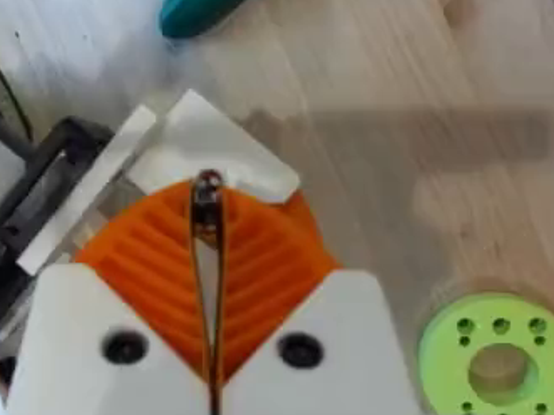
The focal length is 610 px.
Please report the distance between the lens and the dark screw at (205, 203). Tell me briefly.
From where the picture was taken, the dark screw at (205, 203) is about 16 cm away.
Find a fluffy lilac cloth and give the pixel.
I can't find the fluffy lilac cloth in this picture.
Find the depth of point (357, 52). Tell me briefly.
From where the picture was taken, point (357, 52) is about 38 cm away.
